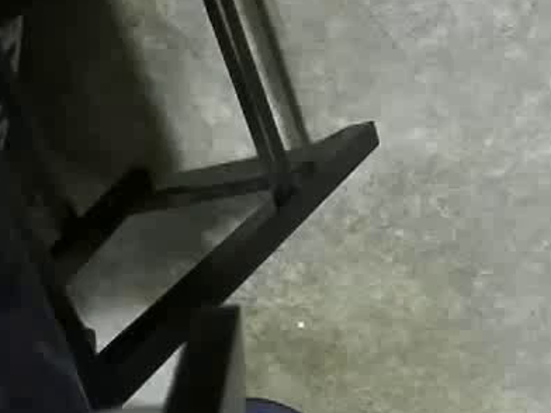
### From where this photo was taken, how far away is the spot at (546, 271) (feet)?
Approximately 4.6 ft

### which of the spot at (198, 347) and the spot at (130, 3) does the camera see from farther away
The spot at (130, 3)

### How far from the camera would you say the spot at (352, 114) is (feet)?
Approximately 4.5 ft

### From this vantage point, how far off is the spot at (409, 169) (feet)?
Approximately 4.6 ft

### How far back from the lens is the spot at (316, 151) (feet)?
Approximately 4.3 ft

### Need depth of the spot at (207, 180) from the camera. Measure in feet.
Approximately 4.4 ft

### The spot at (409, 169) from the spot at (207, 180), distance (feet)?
Approximately 0.9 ft

